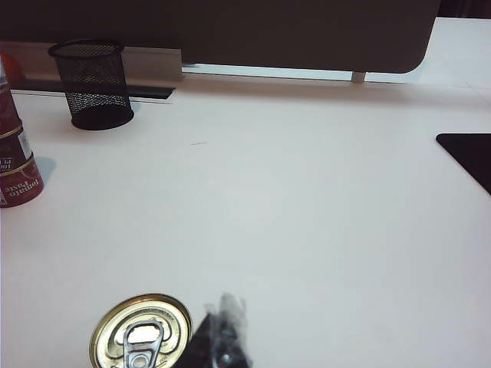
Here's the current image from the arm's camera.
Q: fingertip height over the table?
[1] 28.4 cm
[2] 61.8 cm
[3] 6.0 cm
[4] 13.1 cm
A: [4]
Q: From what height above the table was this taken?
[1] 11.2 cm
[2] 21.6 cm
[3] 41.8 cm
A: [2]
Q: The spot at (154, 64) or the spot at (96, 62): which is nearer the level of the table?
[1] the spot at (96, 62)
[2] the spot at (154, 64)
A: [2]
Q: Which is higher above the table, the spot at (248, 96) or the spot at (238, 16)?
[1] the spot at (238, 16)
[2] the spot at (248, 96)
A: [1]
